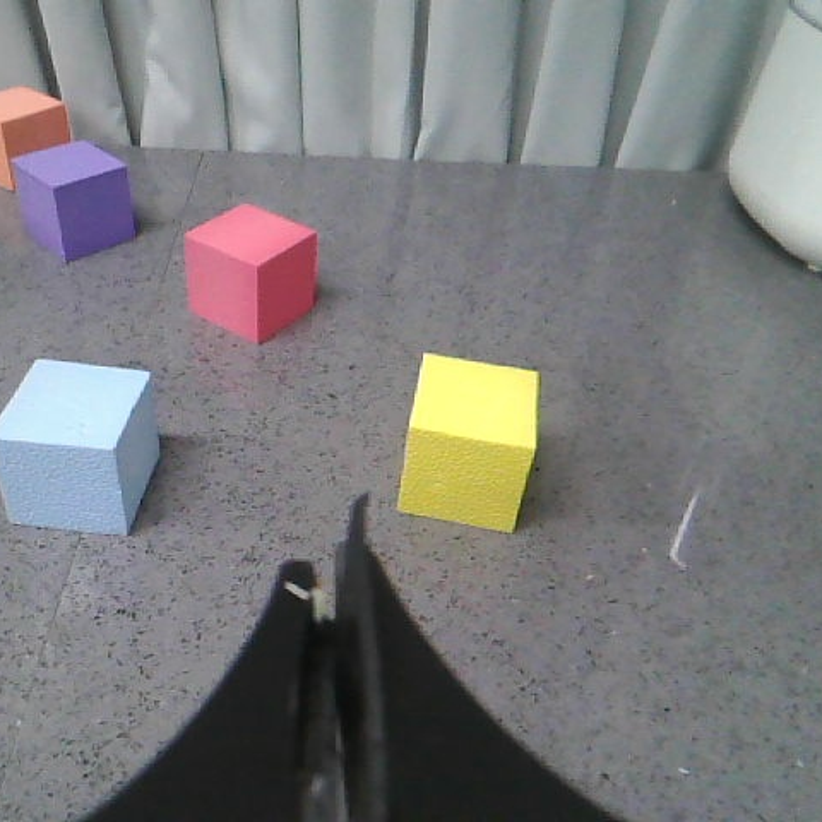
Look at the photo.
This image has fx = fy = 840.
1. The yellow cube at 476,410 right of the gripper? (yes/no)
yes
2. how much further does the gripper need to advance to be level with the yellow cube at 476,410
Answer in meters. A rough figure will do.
0.28
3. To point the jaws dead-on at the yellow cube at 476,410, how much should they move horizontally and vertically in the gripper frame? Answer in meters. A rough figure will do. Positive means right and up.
0.07, -0.08
